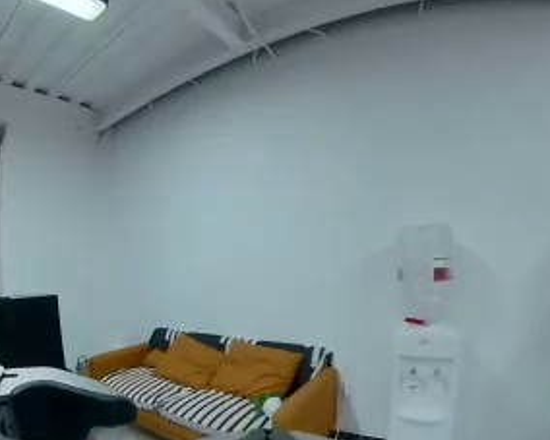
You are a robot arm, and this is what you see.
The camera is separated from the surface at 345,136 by 1.8 meters.
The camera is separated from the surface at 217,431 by 1.2 meters.
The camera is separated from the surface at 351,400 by 1.6 meters.
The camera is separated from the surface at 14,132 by 2.3 meters.
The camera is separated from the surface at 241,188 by 2.2 meters.
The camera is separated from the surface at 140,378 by 1.8 meters.
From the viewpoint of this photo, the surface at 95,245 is 2.9 meters away.
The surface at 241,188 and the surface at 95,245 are 1.9 meters apart.
